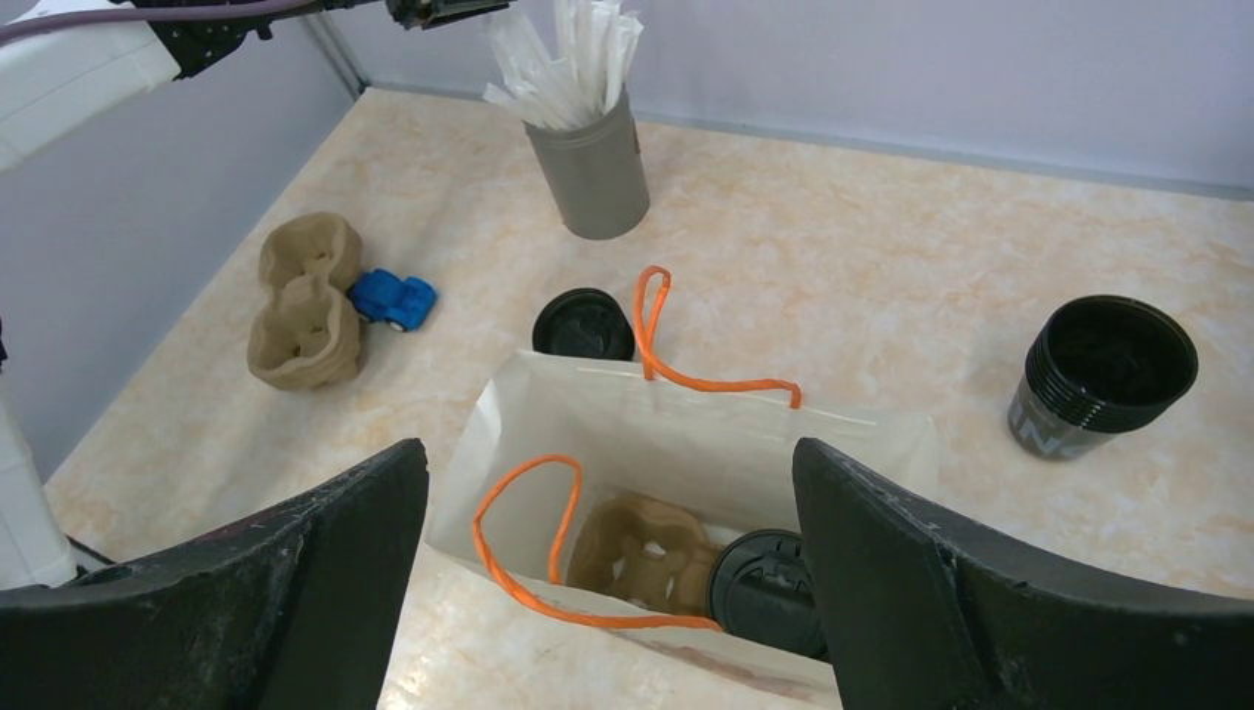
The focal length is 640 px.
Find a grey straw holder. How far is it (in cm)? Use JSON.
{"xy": [589, 156], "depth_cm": 63.4}
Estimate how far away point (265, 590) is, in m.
0.078
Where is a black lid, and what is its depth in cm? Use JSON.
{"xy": [581, 324], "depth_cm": 61.9}
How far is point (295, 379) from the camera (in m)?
0.635
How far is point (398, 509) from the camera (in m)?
0.125
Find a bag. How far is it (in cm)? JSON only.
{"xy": [685, 447], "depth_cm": 39.8}
